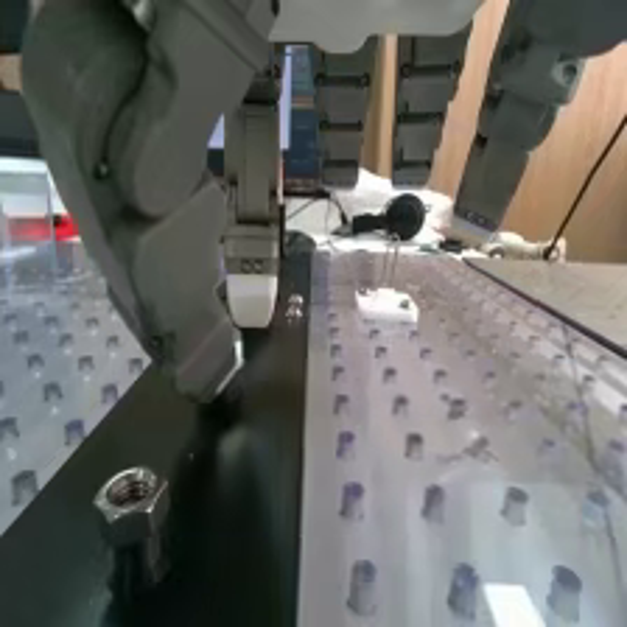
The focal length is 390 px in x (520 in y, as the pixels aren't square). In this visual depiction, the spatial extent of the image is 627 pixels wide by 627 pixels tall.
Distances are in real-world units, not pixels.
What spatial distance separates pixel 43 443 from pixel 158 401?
39 mm

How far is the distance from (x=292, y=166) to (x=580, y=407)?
38.27 inches

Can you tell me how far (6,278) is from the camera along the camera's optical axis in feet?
1.021

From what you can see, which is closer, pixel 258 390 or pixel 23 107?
pixel 258 390

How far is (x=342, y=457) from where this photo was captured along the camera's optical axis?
0.422ft

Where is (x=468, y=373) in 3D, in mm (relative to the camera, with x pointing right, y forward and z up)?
(74, 188, -23)

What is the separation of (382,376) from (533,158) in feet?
9.360

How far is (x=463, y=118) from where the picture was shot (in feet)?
8.001

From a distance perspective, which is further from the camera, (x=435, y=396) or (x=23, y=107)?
(x=23, y=107)

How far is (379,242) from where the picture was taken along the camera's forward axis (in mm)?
1026

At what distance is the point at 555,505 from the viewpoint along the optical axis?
11.3cm

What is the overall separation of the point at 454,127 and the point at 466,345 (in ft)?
8.313

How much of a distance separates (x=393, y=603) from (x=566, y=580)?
0.043 metres

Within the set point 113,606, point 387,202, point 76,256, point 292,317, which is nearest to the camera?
point 113,606

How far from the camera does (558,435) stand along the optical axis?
144 mm

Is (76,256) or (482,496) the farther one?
(76,256)

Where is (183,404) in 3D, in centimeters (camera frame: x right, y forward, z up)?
(-4.9, 13.9, -2.5)

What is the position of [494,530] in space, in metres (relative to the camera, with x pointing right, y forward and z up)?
(0.048, 0.104, -0.045)

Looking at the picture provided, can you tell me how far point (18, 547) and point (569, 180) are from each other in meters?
3.135

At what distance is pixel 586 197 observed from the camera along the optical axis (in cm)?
259.6

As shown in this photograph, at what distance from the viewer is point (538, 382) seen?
0.182 meters

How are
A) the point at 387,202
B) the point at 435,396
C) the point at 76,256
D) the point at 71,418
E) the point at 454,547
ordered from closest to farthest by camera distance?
the point at 454,547 → the point at 71,418 → the point at 435,396 → the point at 76,256 → the point at 387,202

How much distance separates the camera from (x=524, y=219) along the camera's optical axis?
2605mm
